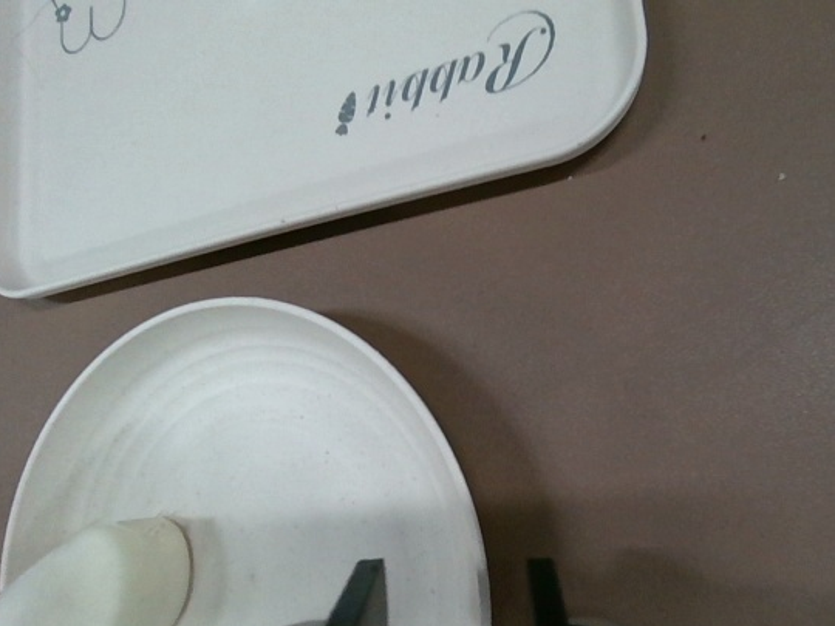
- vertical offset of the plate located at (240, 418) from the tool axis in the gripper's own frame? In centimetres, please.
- up: 3.6 centimetres
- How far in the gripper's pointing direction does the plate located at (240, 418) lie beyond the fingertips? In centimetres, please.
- 6.5 centimetres
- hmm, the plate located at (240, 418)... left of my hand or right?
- left
